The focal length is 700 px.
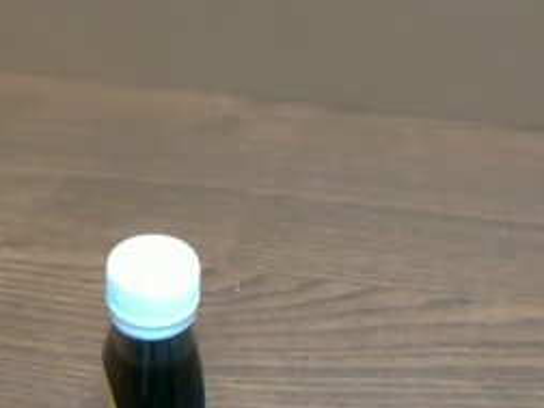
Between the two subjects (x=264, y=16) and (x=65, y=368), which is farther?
(x=264, y=16)

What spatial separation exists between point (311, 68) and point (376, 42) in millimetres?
58

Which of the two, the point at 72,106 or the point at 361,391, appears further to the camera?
the point at 72,106

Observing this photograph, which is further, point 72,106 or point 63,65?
point 63,65

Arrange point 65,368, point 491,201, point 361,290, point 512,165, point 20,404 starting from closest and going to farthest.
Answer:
point 20,404 → point 65,368 → point 361,290 → point 491,201 → point 512,165

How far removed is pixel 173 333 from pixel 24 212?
9.73 inches

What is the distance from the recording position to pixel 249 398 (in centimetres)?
32.2

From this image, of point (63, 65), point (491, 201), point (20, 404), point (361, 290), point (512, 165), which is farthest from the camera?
point (63, 65)

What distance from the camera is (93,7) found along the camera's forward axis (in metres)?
0.579

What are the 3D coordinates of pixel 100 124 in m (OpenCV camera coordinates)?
(-0.135, -0.063, 0.543)

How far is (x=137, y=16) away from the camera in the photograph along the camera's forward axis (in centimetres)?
58.1

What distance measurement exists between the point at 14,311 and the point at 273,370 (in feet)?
0.442

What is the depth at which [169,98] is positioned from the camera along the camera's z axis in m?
0.600

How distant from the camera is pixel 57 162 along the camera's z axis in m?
0.487

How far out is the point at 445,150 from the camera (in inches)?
22.18

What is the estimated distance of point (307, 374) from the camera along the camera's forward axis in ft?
1.109

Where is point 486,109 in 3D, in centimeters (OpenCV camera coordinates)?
(18.4, -8.2, 60.8)

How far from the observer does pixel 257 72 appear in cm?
60.1

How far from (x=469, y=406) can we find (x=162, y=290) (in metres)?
0.185

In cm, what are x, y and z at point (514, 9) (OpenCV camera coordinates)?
(19.3, -15.5, 56.2)

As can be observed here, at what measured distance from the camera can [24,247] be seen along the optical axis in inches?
15.74

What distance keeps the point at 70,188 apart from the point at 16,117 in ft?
0.398

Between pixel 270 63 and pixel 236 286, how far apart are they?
265mm
